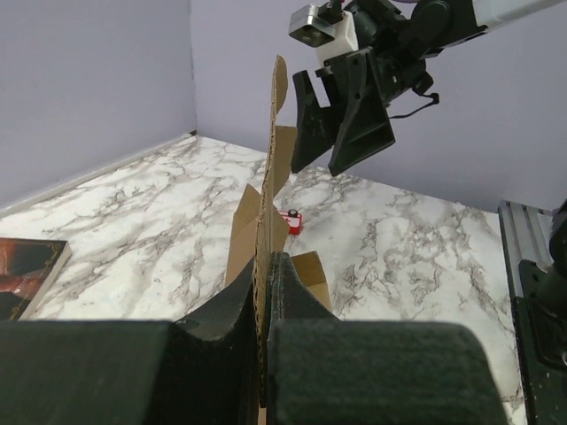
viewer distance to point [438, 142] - 69.4 cm
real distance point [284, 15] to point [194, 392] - 79.6 cm
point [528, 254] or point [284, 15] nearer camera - Point [528, 254]
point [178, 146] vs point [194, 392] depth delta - 76.7 cm
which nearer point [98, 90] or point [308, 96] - Point [308, 96]
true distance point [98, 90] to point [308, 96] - 44.5 cm
